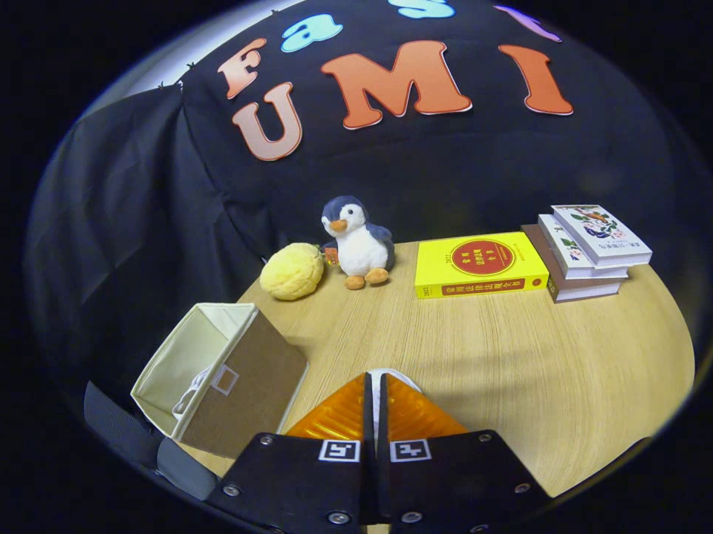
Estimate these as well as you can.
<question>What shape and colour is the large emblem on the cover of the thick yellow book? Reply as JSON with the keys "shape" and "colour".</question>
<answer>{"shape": "round", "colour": "red"}</answer>
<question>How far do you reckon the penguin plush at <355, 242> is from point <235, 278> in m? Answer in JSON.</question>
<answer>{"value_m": 0.761}</answer>
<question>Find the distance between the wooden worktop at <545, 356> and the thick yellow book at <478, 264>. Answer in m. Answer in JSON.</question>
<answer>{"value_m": 0.238}</answer>
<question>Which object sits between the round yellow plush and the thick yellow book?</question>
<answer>The penguin plush</answer>
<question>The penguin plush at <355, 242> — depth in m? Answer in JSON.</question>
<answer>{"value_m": 0.522}</answer>
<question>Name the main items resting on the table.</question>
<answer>Storage box, yellow plush, penguin plush, yellow book, stacked books, a white round object</answer>
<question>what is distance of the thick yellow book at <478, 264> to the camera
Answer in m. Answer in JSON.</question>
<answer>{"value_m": 0.427}</answer>
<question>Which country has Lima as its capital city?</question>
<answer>Lima is the capital of Peru.</answer>
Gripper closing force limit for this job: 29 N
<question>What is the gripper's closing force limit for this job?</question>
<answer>29 N</answer>
